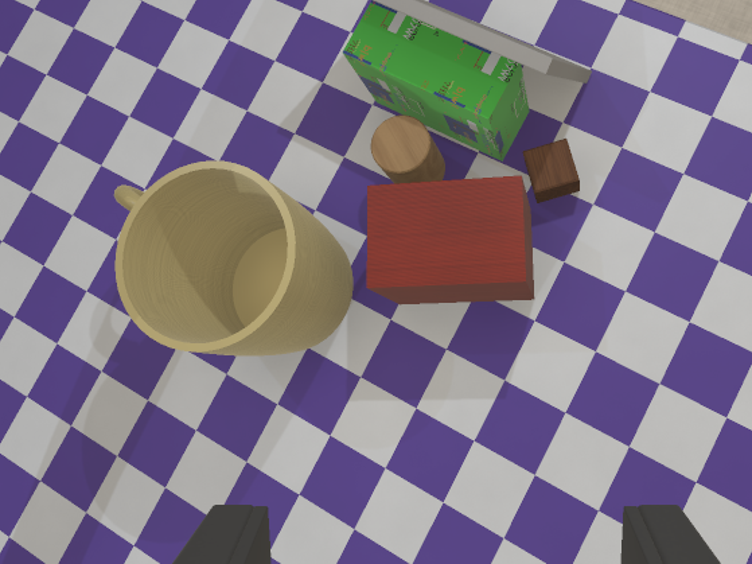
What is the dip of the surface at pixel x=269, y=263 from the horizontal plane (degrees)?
0
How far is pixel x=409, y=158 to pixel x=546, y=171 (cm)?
8
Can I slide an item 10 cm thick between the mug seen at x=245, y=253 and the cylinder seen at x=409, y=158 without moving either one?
no
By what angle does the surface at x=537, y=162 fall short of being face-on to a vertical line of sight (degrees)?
0
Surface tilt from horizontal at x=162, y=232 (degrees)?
89
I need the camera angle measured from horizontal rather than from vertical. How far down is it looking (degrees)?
73
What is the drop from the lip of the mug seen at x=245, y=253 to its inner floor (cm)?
11
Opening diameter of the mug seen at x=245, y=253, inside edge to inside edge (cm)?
9
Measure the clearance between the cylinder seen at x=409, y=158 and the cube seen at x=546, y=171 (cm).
5
